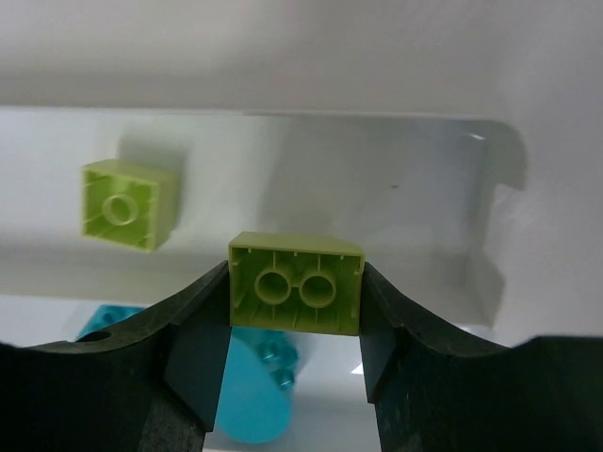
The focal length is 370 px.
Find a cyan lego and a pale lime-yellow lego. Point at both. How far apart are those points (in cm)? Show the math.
Cyan lego: pixel (255, 396), depth: about 16.5 cm
Pale lime-yellow lego: pixel (297, 303), depth: about 13.7 cm
Difference across the image: about 5.2 cm
Depth difference = 16.5 - 13.7 = 2.8 cm
Straight-line distance = sqrt(difference across the image^2 + depth difference^2) = sqrt(5.2^2 + 2.8^2) = 5.9 cm
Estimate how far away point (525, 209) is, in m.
0.16
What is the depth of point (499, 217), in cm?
16.1
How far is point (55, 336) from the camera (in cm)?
20.2
